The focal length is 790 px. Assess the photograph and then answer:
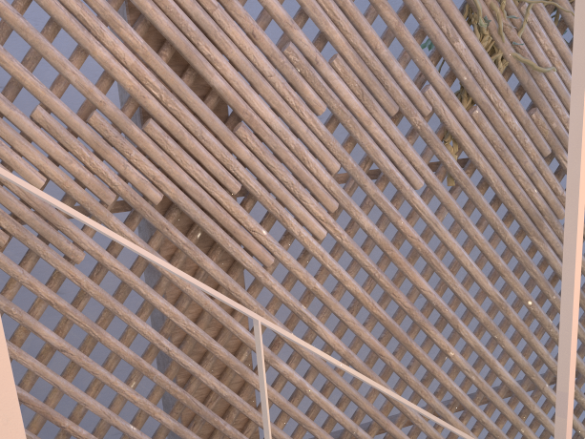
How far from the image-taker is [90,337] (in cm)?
200

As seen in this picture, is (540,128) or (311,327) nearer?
(311,327)

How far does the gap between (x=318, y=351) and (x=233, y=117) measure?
0.83 meters

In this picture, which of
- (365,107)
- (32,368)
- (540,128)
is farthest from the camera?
(540,128)

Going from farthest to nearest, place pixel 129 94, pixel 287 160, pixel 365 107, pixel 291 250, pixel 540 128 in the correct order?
pixel 291 250, pixel 540 128, pixel 365 107, pixel 287 160, pixel 129 94

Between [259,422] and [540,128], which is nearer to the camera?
[259,422]

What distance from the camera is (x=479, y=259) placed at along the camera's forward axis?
2.72 meters

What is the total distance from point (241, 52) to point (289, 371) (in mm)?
813

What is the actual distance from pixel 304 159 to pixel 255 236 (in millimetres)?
241

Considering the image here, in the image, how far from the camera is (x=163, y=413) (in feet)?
6.70

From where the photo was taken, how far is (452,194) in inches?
104

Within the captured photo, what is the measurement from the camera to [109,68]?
1995mm

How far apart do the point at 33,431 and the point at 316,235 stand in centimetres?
94

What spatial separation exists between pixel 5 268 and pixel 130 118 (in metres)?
0.49

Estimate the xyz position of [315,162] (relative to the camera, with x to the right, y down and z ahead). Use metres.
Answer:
(0.06, -0.14, 2.29)

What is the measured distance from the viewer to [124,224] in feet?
6.57

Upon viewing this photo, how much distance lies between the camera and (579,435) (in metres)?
2.96

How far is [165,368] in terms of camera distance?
2.13 meters

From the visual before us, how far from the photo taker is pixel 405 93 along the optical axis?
8.13ft

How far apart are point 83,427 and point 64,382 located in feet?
5.57

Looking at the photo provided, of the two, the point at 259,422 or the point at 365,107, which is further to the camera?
the point at 365,107

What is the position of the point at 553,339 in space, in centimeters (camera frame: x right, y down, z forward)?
(91, 41, 284)

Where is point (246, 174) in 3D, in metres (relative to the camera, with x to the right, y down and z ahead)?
(-0.12, -0.11, 2.18)
